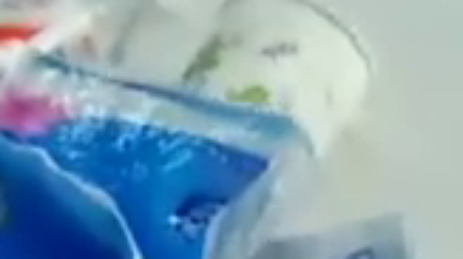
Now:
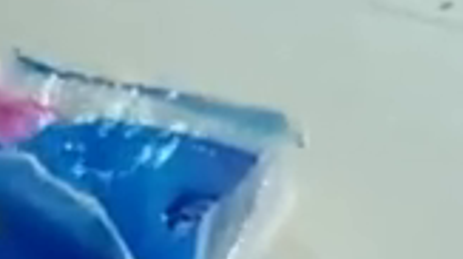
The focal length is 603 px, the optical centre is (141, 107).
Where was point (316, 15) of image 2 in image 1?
out of view
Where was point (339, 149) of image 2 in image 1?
[396, 36]
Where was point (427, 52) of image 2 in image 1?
out of view
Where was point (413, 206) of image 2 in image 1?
out of view
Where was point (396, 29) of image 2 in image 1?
out of view
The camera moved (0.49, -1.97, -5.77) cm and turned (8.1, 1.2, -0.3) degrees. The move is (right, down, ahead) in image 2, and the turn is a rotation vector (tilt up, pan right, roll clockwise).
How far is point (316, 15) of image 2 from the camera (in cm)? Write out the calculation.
In image 1: out of view, so can't triangulate
Depth by eye ≈ 47.2 cm
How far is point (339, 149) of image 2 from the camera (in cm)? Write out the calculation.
In image 1: (396, 36)
Lens distortion: too large to triangulate
Depth by eye ≈ 34.7 cm
